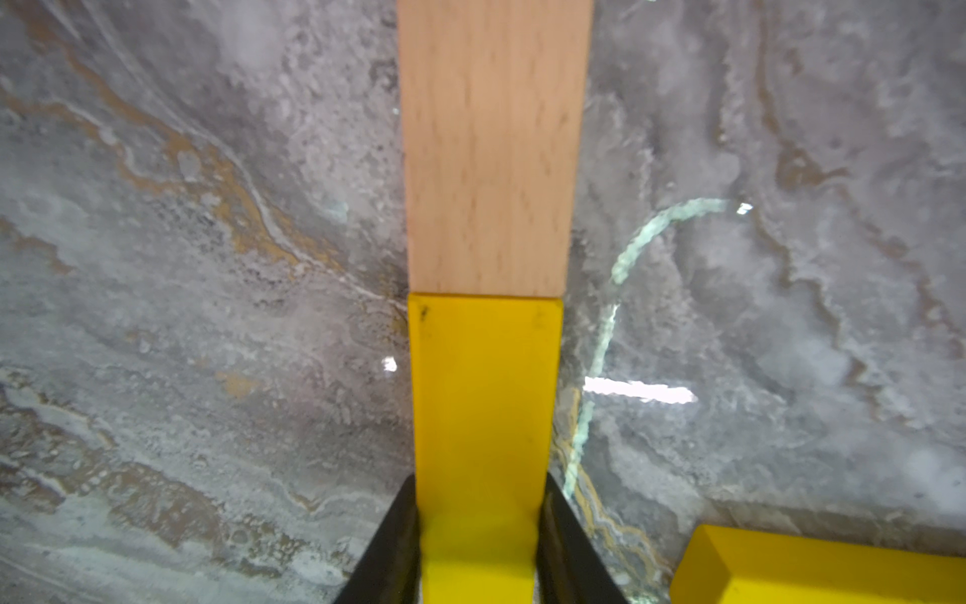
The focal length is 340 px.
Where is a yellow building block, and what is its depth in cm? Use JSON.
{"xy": [484, 345], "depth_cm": 6.5}
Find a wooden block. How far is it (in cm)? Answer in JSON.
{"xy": [491, 57], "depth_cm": 5.1}
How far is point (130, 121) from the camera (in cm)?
6.9
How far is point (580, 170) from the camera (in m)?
0.070
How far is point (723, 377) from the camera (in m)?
0.084
